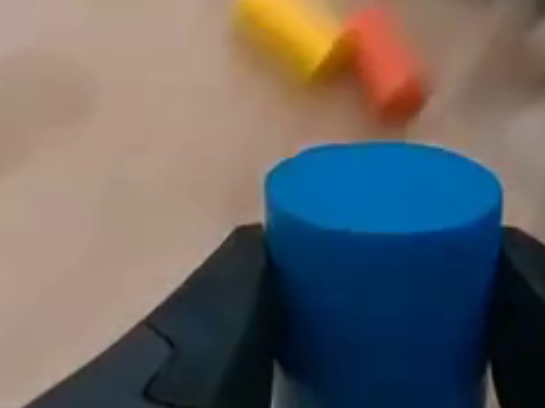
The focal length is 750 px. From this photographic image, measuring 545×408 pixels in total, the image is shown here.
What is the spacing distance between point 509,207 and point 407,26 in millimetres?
136

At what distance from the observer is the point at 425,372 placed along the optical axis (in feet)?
0.301

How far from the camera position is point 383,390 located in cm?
9.2

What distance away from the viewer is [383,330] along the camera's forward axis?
89mm

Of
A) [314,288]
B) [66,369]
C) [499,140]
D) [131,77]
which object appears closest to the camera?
[314,288]

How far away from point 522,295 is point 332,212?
0.077ft

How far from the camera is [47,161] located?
1.001 feet

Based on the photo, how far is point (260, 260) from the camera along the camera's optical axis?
0.306ft

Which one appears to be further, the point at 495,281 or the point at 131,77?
the point at 131,77

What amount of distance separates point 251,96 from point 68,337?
154 millimetres

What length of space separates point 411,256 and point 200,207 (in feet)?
0.765

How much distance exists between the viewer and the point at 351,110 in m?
0.381

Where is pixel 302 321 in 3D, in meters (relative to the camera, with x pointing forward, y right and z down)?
(0.092, 0.004, 0.014)

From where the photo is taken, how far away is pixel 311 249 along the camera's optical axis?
88 millimetres

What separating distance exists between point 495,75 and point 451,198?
0.374 meters

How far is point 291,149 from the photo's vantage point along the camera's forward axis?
352 mm

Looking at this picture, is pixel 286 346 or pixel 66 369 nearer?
pixel 286 346

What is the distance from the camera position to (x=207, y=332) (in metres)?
0.074

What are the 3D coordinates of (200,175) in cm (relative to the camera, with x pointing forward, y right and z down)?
(32.5, -3.1, -1.3)

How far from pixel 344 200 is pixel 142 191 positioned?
0.227 metres

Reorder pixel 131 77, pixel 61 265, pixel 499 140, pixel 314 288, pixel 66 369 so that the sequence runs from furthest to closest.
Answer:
1. pixel 499 140
2. pixel 131 77
3. pixel 61 265
4. pixel 66 369
5. pixel 314 288

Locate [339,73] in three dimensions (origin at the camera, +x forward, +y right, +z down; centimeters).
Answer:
(39.3, 3.6, -7.0)
